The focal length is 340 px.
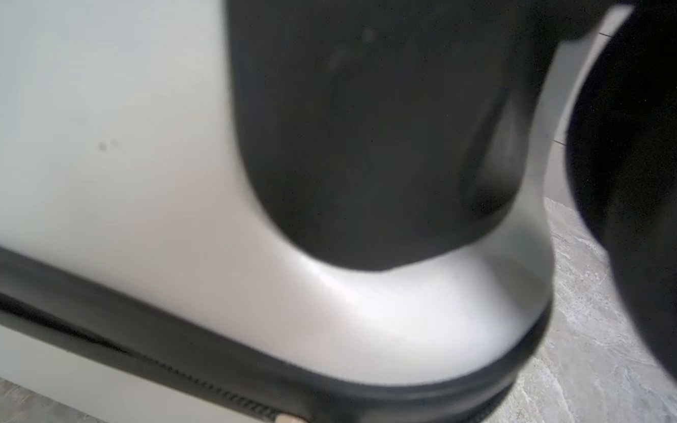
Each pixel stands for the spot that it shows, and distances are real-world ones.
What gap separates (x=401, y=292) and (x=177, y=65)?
0.168 feet

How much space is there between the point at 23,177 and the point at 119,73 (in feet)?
0.087

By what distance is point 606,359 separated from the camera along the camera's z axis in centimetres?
29.6

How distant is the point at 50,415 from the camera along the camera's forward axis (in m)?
0.169

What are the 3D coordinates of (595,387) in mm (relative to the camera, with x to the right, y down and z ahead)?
(203, 132, 270)

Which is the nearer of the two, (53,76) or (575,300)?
(53,76)

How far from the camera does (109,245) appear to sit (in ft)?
0.195

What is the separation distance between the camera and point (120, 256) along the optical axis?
6.0cm

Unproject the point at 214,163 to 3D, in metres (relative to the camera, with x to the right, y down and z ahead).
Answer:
(-0.019, -0.006, 0.052)

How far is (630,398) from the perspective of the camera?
0.269 m

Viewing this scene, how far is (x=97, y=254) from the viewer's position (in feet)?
0.199

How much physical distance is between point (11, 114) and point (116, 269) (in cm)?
2.8

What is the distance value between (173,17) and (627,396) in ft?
1.225

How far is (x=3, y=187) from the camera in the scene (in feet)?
0.188

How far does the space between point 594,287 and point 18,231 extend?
452 mm

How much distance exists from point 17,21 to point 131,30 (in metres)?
0.018

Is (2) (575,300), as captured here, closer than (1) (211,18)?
No

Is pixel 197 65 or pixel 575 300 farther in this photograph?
pixel 575 300

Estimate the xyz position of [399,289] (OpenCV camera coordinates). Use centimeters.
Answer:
(1.2, 1.5, 6.7)

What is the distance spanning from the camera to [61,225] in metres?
0.059

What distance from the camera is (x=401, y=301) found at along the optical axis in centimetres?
6.7
